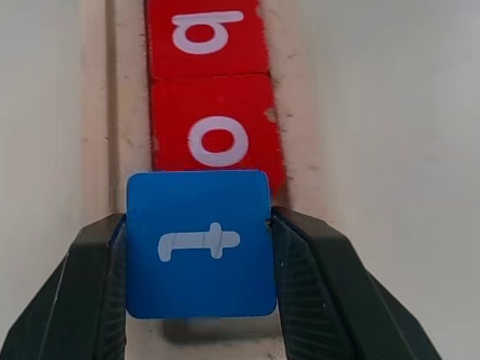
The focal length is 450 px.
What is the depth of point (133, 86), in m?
0.120
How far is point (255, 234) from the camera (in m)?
0.092
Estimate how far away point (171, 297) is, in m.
0.091
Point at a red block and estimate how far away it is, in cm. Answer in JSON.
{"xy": [204, 23], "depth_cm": 11.7}
